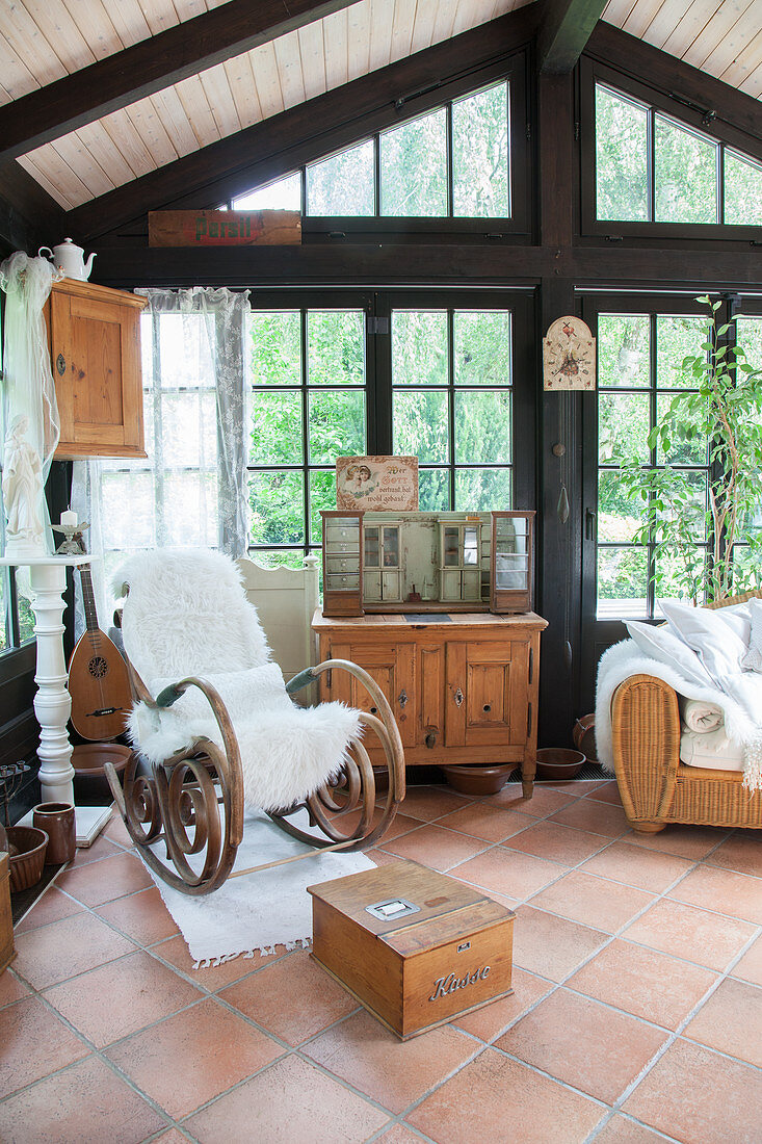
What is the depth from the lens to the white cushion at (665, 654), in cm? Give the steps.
Opposite edges: (625, 623), (713, 680)
Actual size across the view ≈ 41.6 cm
Size in pixels = √((713 - 625)² + (680 - 623)²) = 105 px
Focal length ≈ 800 px
Distance = focal length × actual size / size in pixels = 800 × 41.6 / 105 = 317.0 cm
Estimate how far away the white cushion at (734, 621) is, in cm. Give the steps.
Opposite edges: (715, 608), (748, 647)
Actual size across the view ≈ 22.4 cm
Size in pixels = √((748 - 715)² + (647 - 608)²) = 51 px
Distance = focal length × actual size / size in pixels = 800 × 22.4 / 51 = 351.4 cm
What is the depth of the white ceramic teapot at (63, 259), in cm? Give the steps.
Opposite edges: (40, 247), (89, 277)
Actual size across the view ≈ 23.2 cm
Size in pixels = √((89 - 40)² + (277 - 247)²) = 57 px
Distance = focal length × actual size / size in pixels = 800 × 23.2 / 57 = 325.6 cm
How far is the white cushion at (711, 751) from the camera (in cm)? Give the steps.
Opposite edges: (679, 749), (742, 749)
Actual size across the view ≈ 23.6 cm
Size in pixels = 742 - 679 = 63 px
Distance = focal length × actual size / size in pixels = 800 × 23.6 / 63 = 299.7 cm
